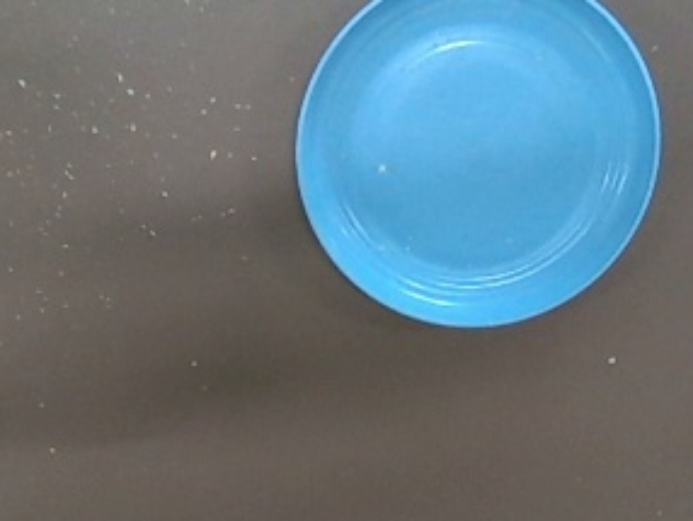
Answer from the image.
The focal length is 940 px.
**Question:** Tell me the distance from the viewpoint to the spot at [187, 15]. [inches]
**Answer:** around 20.3 in

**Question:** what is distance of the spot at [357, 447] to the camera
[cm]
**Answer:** around 58.5 cm

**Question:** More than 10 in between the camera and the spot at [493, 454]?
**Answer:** yes

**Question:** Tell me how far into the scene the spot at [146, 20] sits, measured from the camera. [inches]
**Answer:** around 20.3 in

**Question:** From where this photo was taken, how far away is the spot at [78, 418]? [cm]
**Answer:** around 57.6 cm

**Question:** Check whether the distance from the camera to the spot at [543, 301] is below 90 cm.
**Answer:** yes

